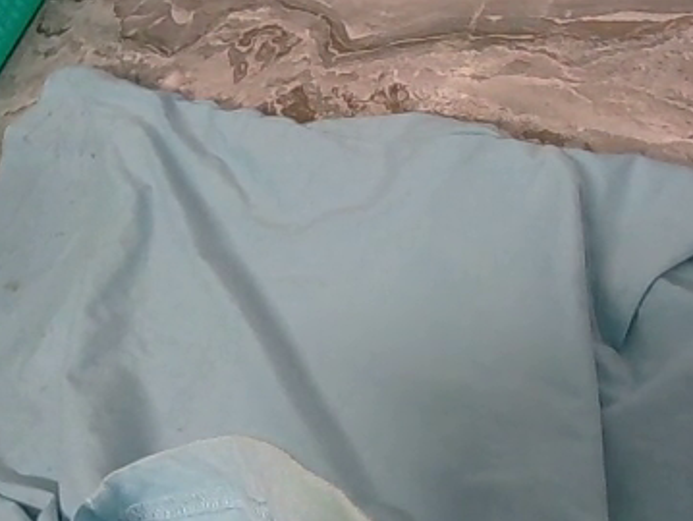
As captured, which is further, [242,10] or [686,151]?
[242,10]

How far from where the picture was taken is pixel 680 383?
24.9 cm

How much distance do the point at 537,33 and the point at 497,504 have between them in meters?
0.259

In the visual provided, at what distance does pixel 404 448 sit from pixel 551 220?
0.364 feet

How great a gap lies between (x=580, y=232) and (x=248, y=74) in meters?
0.272

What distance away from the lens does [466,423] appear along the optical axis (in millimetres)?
286

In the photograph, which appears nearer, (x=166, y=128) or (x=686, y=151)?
(x=686, y=151)

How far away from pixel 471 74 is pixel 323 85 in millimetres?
93

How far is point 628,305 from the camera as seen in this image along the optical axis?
0.933 feet

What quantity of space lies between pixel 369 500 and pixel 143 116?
0.301 m

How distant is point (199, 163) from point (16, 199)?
0.484ft

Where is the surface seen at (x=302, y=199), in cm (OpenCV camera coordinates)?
(-2.4, -3.2, 41.3)

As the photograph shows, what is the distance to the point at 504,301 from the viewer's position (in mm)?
304

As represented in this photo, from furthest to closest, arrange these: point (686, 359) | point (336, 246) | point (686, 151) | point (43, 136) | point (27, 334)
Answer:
point (43, 136), point (27, 334), point (336, 246), point (686, 151), point (686, 359)

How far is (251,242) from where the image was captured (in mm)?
412

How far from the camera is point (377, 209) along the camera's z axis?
385mm

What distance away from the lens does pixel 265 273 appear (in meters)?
0.397

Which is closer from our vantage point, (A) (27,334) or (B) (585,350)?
(B) (585,350)

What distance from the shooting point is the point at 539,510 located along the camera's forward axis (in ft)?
0.813

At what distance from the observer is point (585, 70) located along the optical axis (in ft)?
1.248

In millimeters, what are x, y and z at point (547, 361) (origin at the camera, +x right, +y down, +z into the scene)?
(75, 38, 276)

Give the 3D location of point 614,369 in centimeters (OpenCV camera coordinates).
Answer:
(9.9, 4.0, 27.3)

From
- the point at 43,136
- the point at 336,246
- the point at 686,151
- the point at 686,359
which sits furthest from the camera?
the point at 43,136
